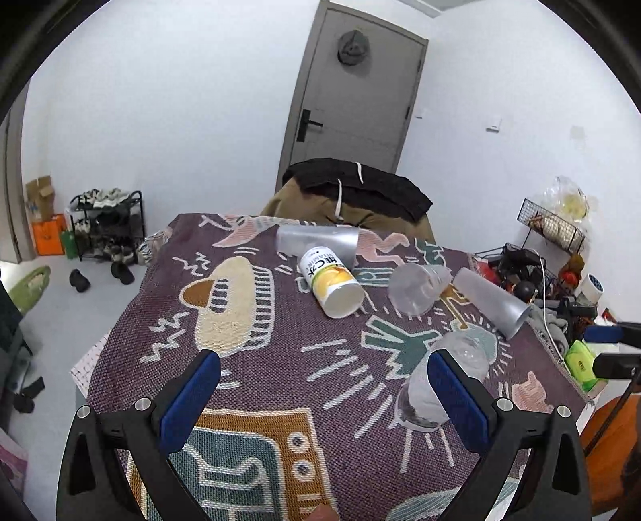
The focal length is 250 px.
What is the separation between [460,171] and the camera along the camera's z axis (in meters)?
1.156

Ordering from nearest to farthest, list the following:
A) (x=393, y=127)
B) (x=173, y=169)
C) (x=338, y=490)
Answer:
(x=338, y=490)
(x=173, y=169)
(x=393, y=127)

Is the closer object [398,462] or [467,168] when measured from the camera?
[398,462]

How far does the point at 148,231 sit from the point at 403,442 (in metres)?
2.033

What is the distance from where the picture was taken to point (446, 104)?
3.953 ft

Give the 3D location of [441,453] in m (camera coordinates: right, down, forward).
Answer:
(0.129, 0.201, 0.179)

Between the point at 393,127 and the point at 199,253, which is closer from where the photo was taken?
the point at 199,253

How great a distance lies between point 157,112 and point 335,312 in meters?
1.774

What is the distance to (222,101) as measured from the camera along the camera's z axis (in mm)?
1288

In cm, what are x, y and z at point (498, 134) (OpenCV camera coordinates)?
(86.5, -64.1, 86.7)

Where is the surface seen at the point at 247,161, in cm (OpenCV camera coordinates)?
(-49.4, -68.5, 155.1)

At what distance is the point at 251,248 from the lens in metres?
0.474

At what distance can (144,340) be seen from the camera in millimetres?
218

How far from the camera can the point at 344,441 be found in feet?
0.619

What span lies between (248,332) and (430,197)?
1.447 m

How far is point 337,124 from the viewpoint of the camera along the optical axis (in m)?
1.541

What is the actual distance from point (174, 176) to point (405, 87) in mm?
1790

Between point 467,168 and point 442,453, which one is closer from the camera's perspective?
point 442,453

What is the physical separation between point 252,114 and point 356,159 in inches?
31.99

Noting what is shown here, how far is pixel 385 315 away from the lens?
1.231 feet

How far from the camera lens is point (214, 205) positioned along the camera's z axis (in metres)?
1.650

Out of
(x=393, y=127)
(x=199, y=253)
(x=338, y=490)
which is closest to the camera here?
(x=338, y=490)

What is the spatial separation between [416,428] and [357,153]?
1.773 meters
